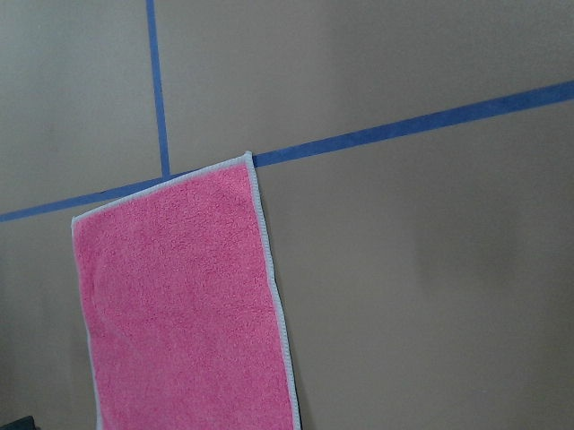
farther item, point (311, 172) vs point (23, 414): Point (23, 414).
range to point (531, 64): 0.232 m.
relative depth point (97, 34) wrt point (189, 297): 0.074 m.
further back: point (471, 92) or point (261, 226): Point (261, 226).
